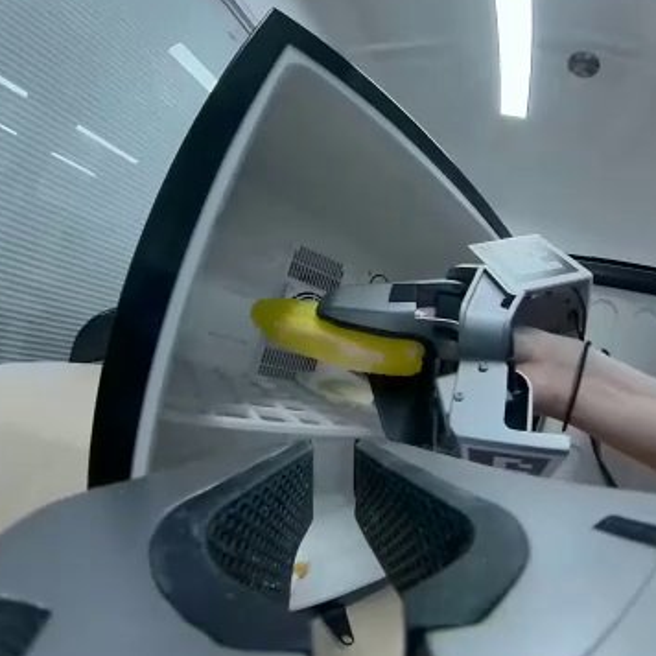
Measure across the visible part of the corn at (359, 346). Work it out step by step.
Real size ≈ 13.5 cm
Edge pixels: (253, 309), (418, 368)
Size in pixels = √((418 - 253)² + (368 - 309)²) = 175 px
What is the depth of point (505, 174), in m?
2.366
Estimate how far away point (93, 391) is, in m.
0.501
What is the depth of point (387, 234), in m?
0.352
